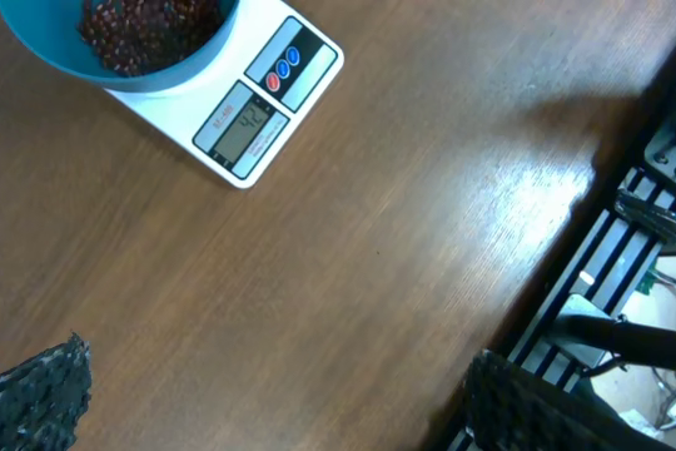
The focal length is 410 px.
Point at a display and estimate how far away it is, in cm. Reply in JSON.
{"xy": [252, 119], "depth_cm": 34.6}
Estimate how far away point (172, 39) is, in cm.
32.2
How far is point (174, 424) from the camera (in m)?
0.341
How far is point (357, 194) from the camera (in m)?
0.363
